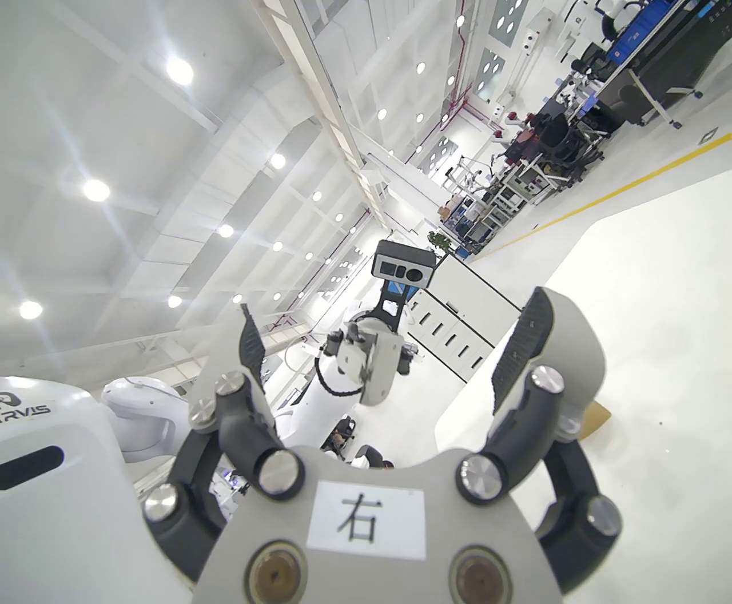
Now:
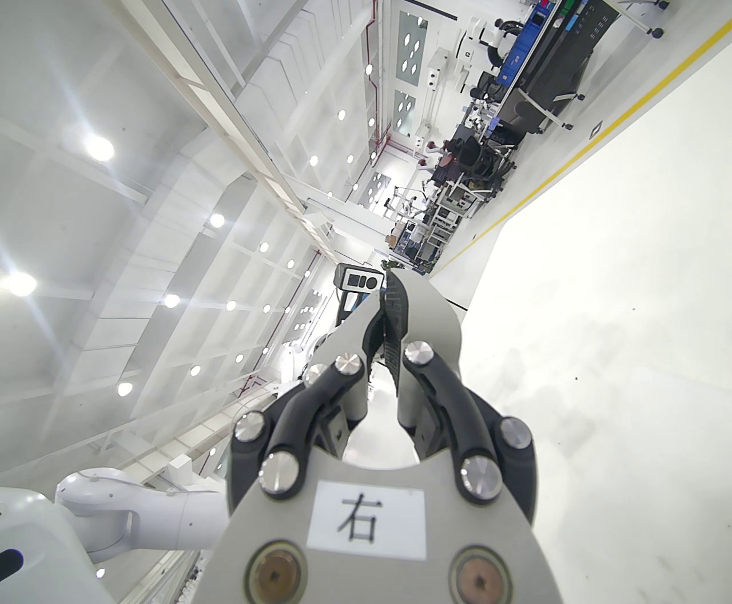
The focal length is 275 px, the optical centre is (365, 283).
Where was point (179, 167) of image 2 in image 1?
[250, 101]
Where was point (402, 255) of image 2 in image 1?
[452, 230]
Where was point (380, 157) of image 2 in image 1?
[452, 121]
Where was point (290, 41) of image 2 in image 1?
out of view
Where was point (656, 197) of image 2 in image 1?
out of view
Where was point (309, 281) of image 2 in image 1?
[353, 237]
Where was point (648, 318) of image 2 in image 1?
out of view
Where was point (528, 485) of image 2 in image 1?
on the gripper
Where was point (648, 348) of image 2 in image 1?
out of view
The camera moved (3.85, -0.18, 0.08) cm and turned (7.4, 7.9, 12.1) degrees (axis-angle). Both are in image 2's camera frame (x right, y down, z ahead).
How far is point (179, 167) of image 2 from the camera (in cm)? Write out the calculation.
Same point in image 1: (250, 101)
Lens distortion: too large to triangulate
Estimated depth ≈ 348.7 cm
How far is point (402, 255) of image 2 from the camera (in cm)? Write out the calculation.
Same point in image 1: (452, 230)
Lens distortion: small
Corrected for the turn = (452, 230) rotated by (-7.4, -7.9, -12.1) degrees = (402, 255)
Disparity in x = 402 − 402 = 0 px, too small to triangulate
Estimated depth ≈ 616.5 cm
